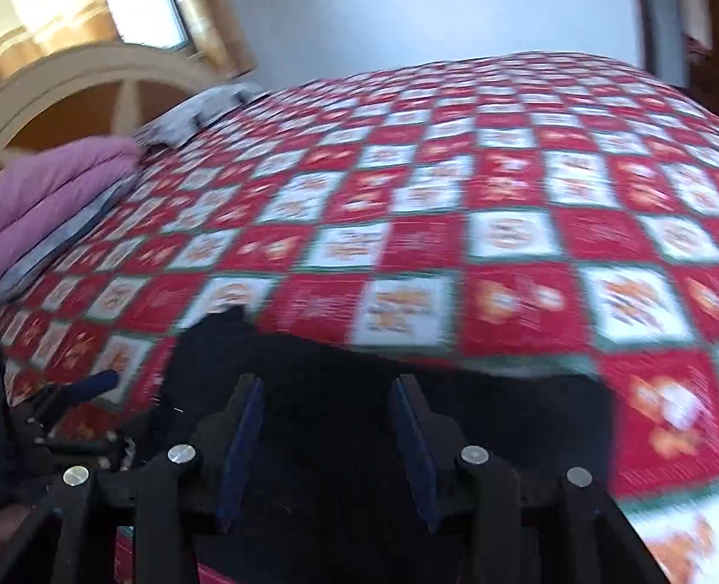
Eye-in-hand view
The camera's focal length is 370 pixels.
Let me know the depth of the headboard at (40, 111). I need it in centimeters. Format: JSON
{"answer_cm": 74.4}

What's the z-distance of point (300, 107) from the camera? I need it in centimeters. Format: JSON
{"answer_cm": 97.5}

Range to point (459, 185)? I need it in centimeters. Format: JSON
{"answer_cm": 42.5}

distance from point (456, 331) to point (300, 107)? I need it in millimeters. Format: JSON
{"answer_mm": 946}

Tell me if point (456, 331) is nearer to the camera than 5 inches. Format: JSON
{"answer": false}

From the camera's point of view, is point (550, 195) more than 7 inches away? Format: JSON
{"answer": true}

